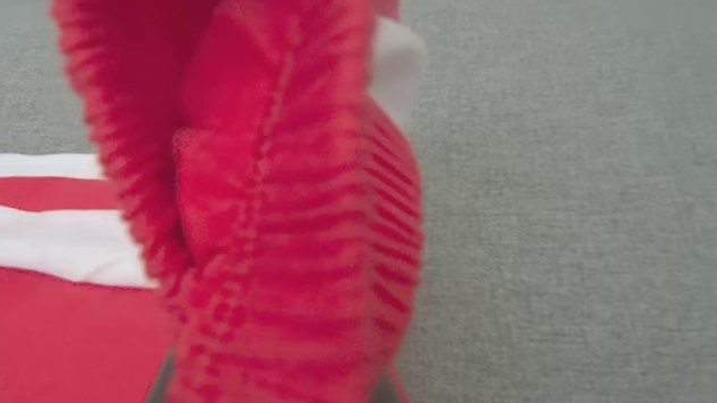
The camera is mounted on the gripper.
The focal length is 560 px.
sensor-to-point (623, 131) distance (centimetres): 16.1
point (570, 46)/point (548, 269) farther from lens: point (570, 46)
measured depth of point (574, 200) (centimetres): 15.2
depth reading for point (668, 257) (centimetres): 14.2
